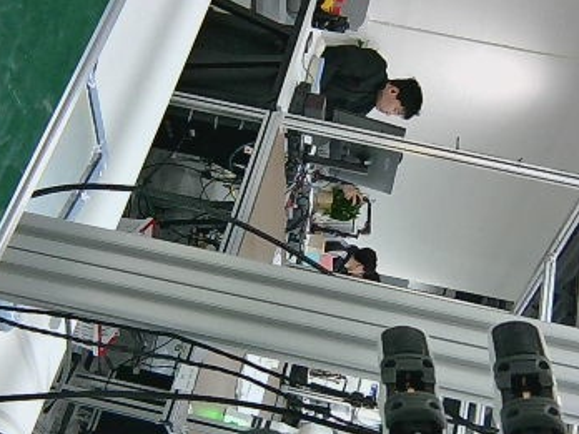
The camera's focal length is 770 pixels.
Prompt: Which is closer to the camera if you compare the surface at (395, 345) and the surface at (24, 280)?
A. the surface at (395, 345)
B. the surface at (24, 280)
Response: A

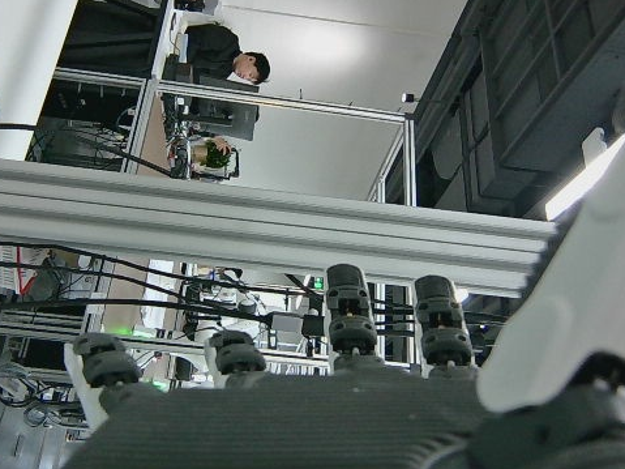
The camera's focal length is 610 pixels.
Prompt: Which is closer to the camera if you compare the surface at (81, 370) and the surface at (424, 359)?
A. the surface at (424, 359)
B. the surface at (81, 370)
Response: B

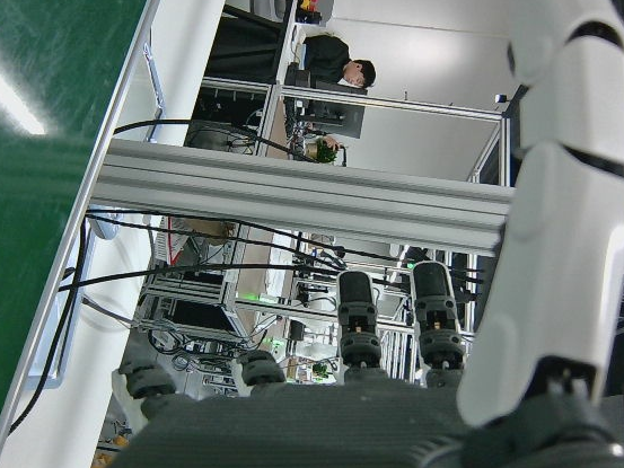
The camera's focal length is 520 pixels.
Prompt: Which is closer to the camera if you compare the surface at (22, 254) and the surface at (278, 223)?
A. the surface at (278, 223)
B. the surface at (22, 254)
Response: B

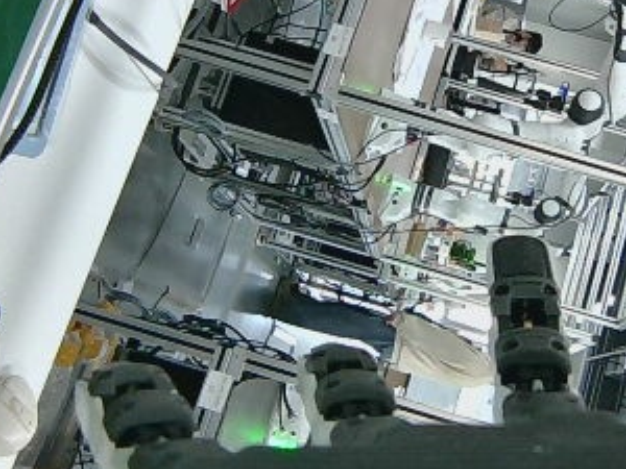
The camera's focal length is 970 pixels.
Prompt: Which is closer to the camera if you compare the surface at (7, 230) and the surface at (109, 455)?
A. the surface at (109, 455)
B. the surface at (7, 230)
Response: A

